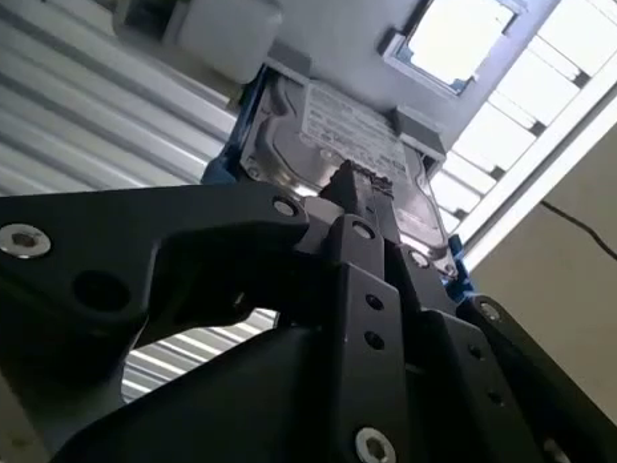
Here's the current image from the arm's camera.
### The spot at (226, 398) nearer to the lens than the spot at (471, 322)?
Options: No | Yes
Yes

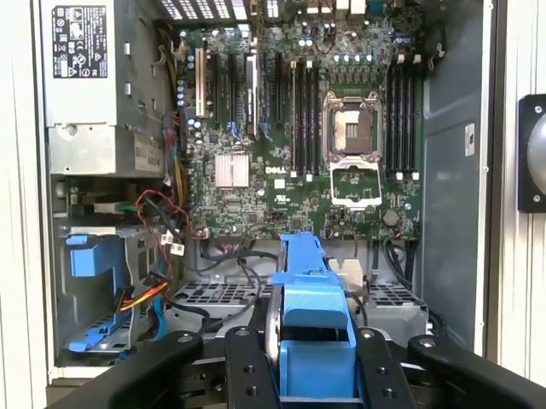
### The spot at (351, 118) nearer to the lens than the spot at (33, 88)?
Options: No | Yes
No

